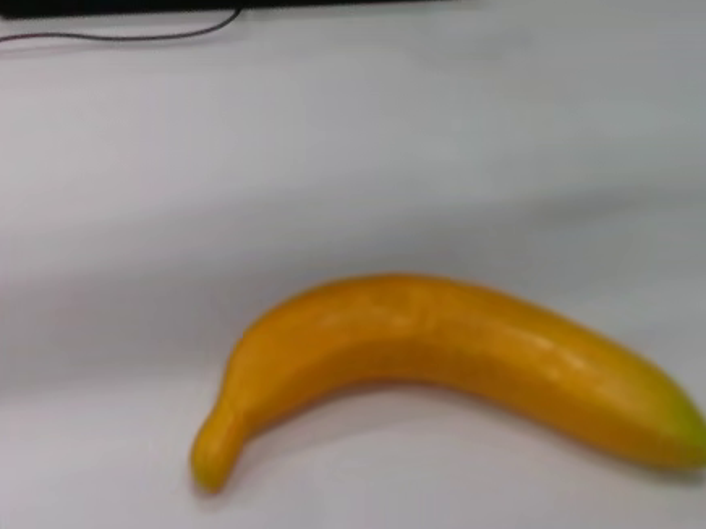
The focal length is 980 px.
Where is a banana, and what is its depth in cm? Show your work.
Position in the image: (470, 338)
Opposite edges: (222, 386), (655, 366)
Span in the image = √((655 - 222)² + (386 - 366)²) = 433 px
True span ≈ 16.0 cm
Depth = focal length · true span / span in the image = 980 · 16.0 / 433 = 36.2 cm
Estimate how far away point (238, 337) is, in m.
0.393
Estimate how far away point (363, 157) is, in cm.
48.8
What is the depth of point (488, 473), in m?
0.363
